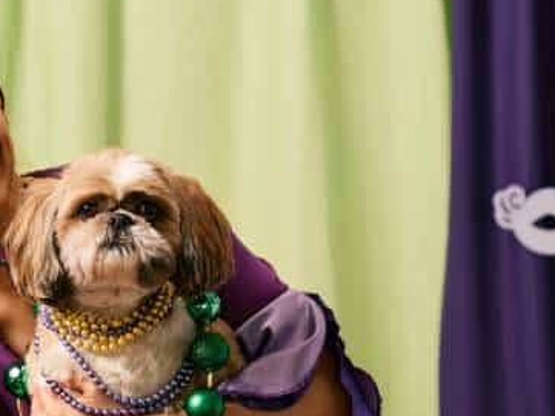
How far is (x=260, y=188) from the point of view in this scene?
9.41 ft

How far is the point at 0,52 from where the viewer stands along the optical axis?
2.92m

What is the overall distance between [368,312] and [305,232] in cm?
22

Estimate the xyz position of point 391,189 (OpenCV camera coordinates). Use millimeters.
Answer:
(234, -38, 2909)

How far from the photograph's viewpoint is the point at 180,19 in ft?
9.50

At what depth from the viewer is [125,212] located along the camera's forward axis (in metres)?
1.46

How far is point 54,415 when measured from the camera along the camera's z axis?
1556 mm

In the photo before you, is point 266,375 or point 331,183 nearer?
point 266,375

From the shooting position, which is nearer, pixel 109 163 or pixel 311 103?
pixel 109 163

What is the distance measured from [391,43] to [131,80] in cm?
54

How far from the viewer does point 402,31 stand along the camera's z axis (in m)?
2.91

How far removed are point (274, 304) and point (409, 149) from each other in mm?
1239

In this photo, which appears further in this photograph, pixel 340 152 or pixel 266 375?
pixel 340 152

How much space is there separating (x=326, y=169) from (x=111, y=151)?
1.35 m

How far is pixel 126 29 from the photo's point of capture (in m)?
2.92

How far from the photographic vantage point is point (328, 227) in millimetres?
2863

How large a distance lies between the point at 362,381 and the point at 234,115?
4.07 feet

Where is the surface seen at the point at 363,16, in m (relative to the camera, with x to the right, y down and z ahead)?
(0.18, -0.40, 2.92)

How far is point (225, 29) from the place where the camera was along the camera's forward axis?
2.92 meters

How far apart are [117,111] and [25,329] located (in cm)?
118

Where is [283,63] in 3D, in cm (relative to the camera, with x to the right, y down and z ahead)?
(1, -29, 285)
